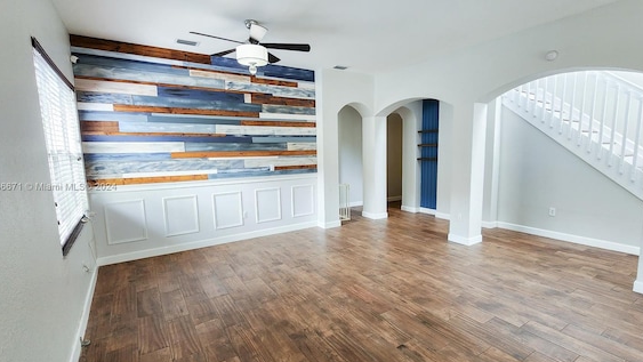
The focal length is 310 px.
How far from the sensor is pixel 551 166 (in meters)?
4.70

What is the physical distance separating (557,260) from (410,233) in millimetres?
2106

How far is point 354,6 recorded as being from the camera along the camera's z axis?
10.1 ft

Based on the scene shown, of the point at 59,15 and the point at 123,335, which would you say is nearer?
the point at 123,335

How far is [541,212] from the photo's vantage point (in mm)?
4862

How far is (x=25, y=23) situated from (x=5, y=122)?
0.99 m

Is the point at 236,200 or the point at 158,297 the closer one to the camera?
the point at 158,297

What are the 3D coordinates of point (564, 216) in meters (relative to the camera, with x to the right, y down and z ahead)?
(3.80, 0.55, 4.59)

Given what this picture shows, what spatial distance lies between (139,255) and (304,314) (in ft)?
9.45

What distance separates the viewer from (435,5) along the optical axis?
3030 millimetres

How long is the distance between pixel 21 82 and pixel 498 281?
4.33 metres

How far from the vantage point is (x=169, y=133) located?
4.50 m

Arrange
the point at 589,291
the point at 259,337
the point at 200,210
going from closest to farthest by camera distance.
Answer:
1. the point at 259,337
2. the point at 589,291
3. the point at 200,210

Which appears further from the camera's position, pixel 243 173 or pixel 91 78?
pixel 243 173

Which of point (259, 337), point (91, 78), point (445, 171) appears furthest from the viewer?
point (445, 171)

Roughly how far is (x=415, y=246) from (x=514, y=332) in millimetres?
2225

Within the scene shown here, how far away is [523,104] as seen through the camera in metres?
5.02

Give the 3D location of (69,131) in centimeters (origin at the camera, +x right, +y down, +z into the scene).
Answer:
(-270, -53, 344)

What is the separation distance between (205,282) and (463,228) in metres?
3.71

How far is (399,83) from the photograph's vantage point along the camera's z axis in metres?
5.51

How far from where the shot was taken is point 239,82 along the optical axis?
16.3 ft

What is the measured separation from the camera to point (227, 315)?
2.81m

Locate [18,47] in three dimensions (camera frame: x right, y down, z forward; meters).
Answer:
(-1.79, -0.79, 1.92)
